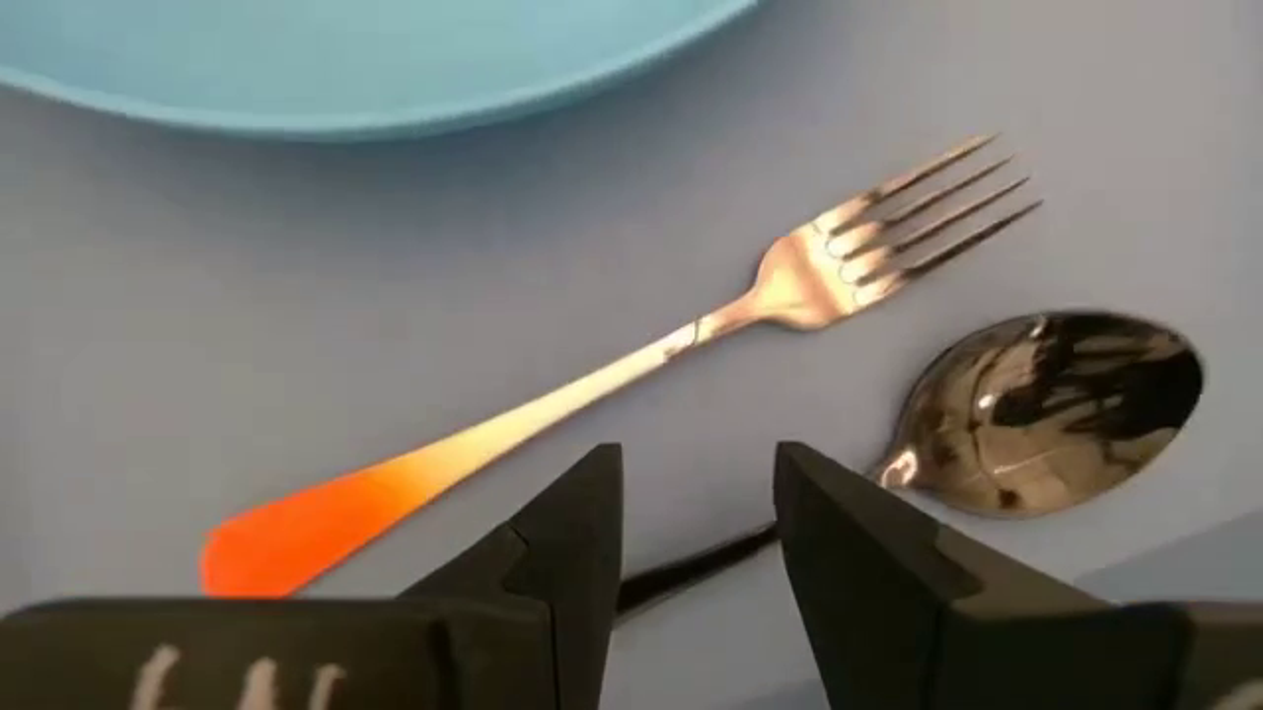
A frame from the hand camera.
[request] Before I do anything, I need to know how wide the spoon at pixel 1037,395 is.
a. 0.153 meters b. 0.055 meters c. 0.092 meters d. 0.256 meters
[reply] b
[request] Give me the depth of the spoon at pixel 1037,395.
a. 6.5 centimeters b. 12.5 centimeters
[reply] b
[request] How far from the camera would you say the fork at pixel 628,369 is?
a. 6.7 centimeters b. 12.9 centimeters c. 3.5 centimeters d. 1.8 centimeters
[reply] b
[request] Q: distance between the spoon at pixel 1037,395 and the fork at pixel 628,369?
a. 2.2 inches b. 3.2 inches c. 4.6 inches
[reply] b
